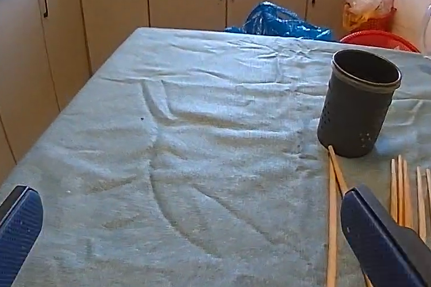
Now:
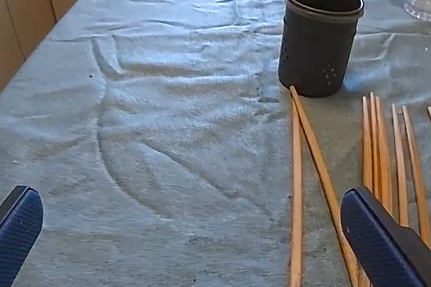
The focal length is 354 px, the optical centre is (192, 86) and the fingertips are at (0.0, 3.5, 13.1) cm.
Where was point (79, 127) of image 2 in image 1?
[132, 167]
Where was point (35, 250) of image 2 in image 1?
[89, 277]
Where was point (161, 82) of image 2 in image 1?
[209, 132]
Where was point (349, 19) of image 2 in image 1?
[387, 90]
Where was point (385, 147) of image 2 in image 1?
[409, 206]
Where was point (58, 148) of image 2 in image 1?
[112, 185]
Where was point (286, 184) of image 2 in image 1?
[322, 234]
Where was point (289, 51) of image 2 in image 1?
[331, 114]
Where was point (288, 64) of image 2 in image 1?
[329, 126]
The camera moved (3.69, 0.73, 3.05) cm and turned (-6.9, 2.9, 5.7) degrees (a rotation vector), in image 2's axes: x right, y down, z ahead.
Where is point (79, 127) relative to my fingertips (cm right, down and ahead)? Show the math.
Match in image 1: (132, 167)
Lens distortion: too large to triangulate
Depth by eye ≈ 33.7 cm
Right of the camera ≈ -11.2 cm
Down from the camera ≈ 4.1 cm
Offset = (right, down, depth) - fingertips = (-11.2, 4.1, 33.7) - (0.0, 3.5, 13.1) = (-11.2, 0.6, 20.6) cm
Between the fingers? no
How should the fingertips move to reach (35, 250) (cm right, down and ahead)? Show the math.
Match in image 1: (89, 277)
Lens distortion: too large to triangulate
Depth by eye ≈ 22.5 cm
Right of the camera ≈ -11.7 cm
Down from the camera ≈ 12.2 cm
Offset = (right, down, depth) - fingertips = (-11.7, 12.2, 22.5) - (0.0, 3.5, 13.1) = (-11.7, 8.7, 9.4) cm
Between the fingers? no
